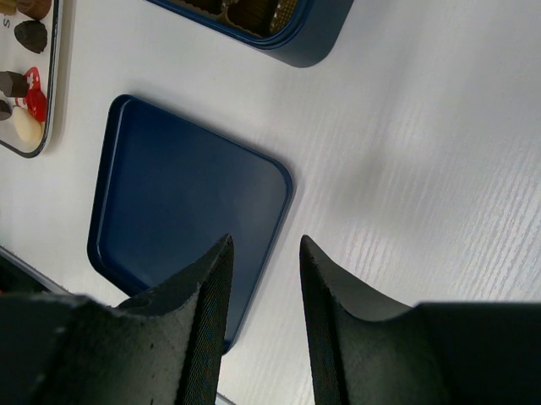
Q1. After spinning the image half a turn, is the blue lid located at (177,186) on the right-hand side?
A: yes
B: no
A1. A: yes

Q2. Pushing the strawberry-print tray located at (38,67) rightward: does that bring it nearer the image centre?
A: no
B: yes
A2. B: yes

